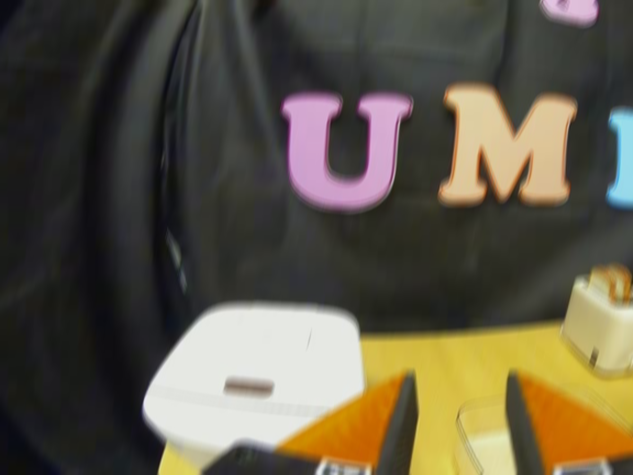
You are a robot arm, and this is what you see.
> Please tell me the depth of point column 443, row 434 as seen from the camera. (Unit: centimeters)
41.9 cm from the camera.
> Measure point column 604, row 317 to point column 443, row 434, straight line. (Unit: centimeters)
Estimated: 37.0 cm.
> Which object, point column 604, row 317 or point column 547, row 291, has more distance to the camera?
point column 547, row 291
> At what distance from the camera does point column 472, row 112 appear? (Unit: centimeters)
Point column 472, row 112 sits about 66.3 cm away.
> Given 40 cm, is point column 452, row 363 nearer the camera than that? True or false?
False.
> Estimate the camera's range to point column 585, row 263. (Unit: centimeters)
Roughly 68.1 cm.
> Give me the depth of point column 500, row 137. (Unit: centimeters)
It's roughly 66.3 cm from the lens.
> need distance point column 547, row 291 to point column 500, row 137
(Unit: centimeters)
The distance is about 46.1 cm.
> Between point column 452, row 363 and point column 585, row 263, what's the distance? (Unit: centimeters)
It's about 46.2 cm.
